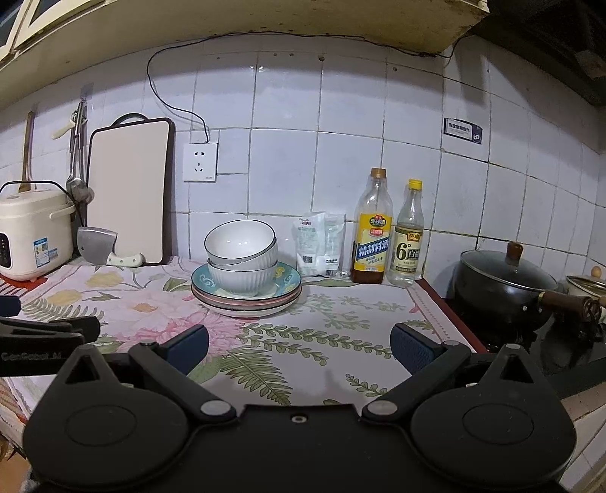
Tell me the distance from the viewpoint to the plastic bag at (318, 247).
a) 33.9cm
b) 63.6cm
b
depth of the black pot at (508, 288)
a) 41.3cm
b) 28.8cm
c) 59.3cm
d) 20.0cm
a
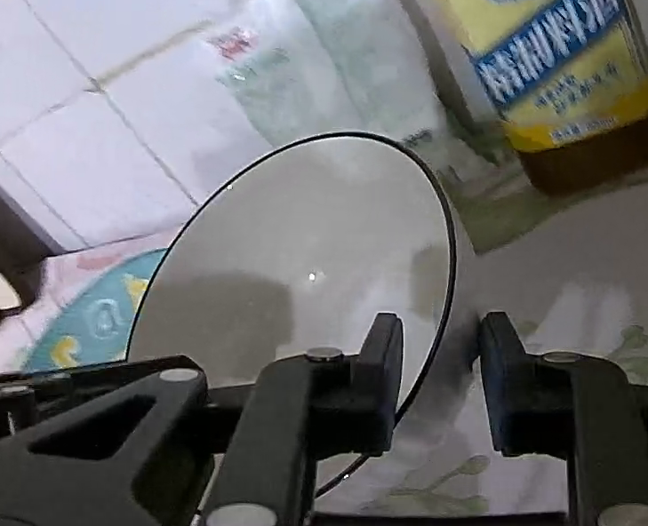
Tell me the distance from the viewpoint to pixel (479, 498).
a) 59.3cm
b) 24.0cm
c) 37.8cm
b
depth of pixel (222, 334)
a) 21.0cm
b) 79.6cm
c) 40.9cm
a
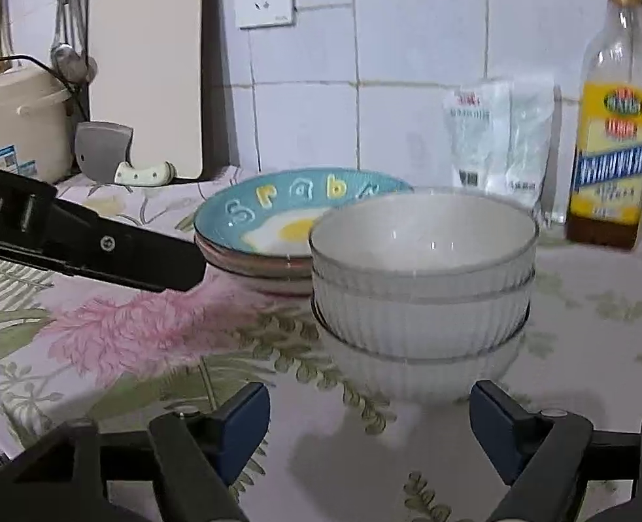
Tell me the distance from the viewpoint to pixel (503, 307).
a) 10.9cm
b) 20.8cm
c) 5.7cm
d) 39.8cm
b
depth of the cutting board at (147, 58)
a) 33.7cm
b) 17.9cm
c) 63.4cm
c
